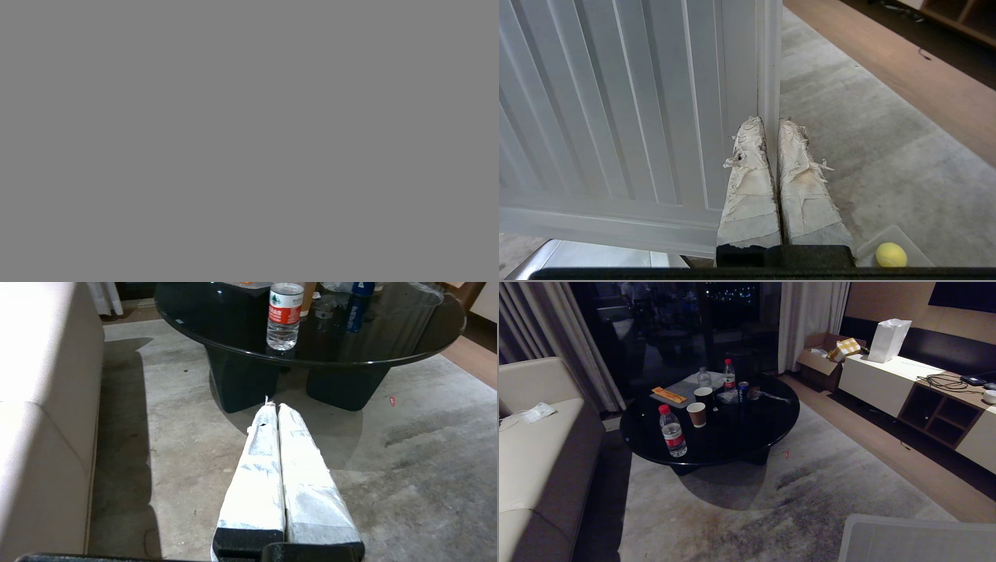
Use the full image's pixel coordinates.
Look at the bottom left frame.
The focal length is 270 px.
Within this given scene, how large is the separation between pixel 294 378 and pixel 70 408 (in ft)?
2.855

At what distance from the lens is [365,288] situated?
0.800m

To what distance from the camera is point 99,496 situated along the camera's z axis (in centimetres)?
79.3

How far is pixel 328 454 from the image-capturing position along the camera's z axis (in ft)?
3.042

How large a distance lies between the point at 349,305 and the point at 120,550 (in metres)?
0.899

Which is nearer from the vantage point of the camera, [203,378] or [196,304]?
[196,304]

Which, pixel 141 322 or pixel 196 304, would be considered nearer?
pixel 196 304

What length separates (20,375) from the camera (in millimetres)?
524

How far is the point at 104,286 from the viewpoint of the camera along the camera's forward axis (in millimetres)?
1500

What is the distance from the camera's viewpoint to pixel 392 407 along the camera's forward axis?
1.114 meters

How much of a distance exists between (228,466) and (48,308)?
25.85 inches

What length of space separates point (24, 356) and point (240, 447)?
0.615 meters

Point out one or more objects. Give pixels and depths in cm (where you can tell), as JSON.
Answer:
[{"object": "water bottle", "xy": [283, 316]}, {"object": "round black glass tabletop", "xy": [216, 308]}, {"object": "pale sofa", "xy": [32, 377], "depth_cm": 52.6}, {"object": "grey rug", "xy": [401, 482], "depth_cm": 85.6}]

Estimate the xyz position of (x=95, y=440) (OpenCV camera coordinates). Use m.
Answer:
(-0.418, 0.051, 0.747)

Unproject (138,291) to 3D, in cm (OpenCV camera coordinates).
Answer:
(-70.9, -84.6, 178.2)

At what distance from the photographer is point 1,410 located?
0.454 metres

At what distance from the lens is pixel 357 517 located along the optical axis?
30.21 inches

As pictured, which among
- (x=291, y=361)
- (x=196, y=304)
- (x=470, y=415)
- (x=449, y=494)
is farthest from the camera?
(x=470, y=415)
